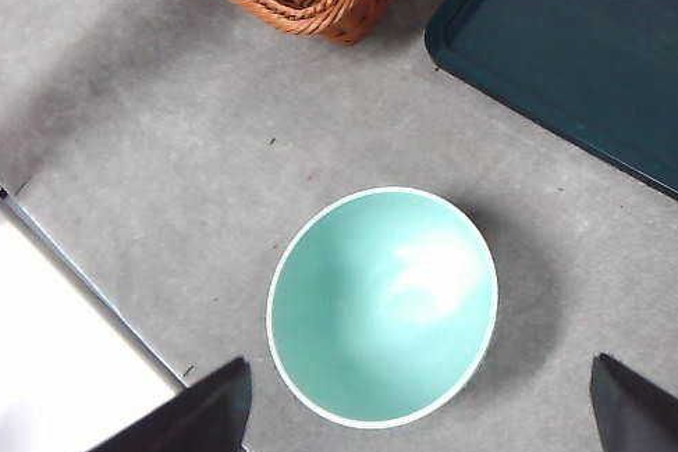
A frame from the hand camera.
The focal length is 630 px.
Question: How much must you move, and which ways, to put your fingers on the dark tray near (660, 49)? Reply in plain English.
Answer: Go 5.5in to the right, 1.4in up and 10.9in forward.

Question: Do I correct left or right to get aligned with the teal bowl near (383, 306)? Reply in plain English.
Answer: Pretty sure it's left.

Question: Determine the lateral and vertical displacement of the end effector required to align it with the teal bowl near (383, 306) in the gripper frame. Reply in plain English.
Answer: The in-plane displacement from the gripper axis to the teal bowl near (383, 306) amounts to 0.9in to the left and 4.0in down.

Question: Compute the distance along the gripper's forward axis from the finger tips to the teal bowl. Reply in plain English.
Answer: Around 8.5in forward.

